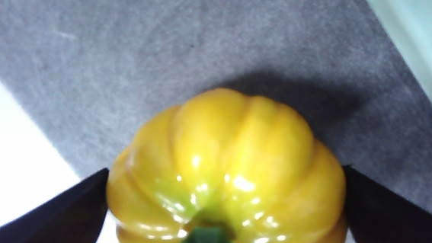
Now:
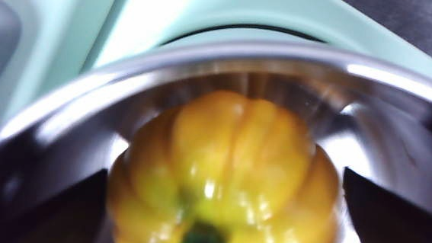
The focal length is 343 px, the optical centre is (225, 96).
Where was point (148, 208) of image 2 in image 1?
moved
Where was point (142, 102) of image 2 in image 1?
out of view
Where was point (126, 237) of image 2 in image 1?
moved
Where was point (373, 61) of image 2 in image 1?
out of view
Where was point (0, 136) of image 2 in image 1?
out of view
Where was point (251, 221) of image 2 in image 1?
moved
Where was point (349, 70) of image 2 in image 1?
out of view
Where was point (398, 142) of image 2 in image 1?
out of view
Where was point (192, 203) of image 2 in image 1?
moved
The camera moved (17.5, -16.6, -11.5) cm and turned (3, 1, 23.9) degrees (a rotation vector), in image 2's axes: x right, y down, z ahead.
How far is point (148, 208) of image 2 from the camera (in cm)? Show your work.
Match in image 1: it moved, so can't triangulate
Depth ≈ 9.8 cm
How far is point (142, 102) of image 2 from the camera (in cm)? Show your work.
Match in image 1: out of view, so can't triangulate
Depth ≈ 15.1 cm
